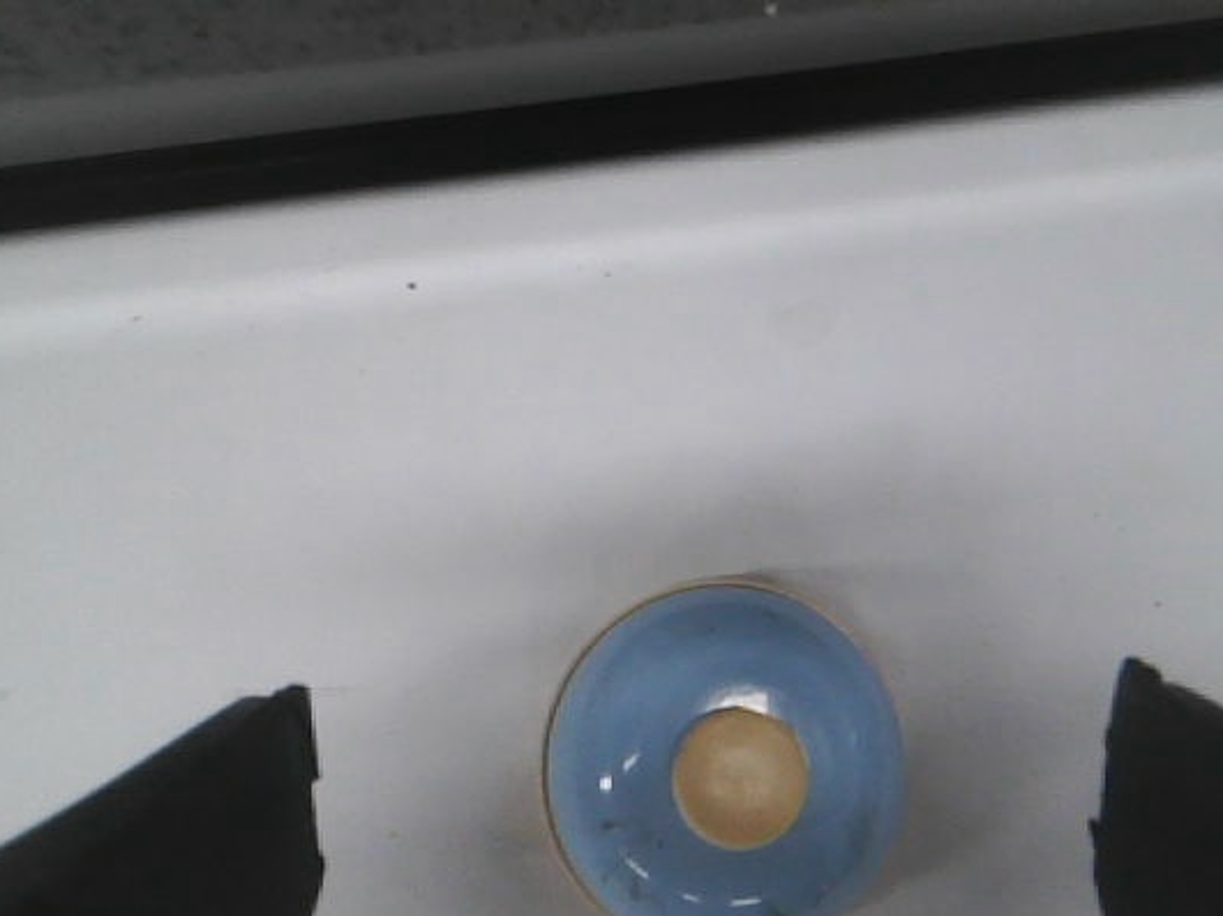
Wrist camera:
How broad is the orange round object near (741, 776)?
2.0 centimeters
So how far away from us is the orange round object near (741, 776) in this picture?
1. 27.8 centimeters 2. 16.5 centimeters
2
